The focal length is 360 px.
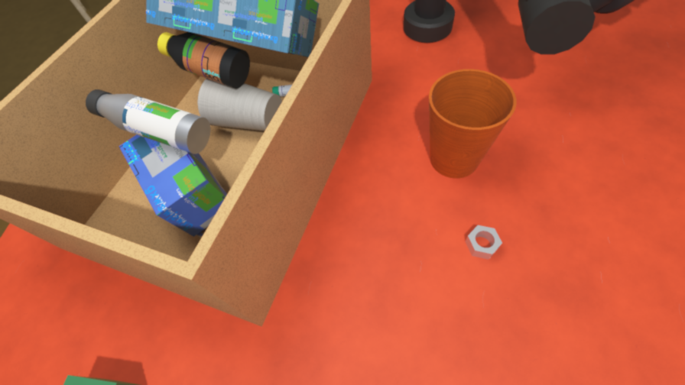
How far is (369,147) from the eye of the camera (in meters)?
0.51

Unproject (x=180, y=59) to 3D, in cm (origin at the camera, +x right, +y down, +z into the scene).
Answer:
(-21.1, -17.3, 46.5)

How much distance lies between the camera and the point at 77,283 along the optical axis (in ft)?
1.44

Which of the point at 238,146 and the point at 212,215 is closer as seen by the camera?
the point at 212,215

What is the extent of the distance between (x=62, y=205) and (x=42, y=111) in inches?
4.59

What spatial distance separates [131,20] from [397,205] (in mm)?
425

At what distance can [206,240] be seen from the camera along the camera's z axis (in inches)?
10.30

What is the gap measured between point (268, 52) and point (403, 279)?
16.64 inches

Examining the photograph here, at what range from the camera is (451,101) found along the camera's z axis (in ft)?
1.45

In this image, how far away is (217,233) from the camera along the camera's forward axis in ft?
0.86

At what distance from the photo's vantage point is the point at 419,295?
393mm

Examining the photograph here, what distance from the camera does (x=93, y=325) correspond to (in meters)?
0.41

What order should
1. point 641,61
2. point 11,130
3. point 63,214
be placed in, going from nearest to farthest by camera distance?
point 11,130 → point 63,214 → point 641,61

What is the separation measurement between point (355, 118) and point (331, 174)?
106 mm

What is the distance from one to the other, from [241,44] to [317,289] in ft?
1.40

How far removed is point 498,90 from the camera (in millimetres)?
405

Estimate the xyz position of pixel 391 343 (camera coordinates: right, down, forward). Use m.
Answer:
(0.051, 0.157, 0.371)

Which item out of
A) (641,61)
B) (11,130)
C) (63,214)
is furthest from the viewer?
(641,61)

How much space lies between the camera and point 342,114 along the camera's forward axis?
47.1 cm

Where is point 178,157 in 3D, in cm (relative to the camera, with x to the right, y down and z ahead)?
(-18.6, -3.9, 40.4)

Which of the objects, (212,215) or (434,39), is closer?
(212,215)

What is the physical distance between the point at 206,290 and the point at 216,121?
0.992ft

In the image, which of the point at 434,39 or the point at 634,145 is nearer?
the point at 634,145
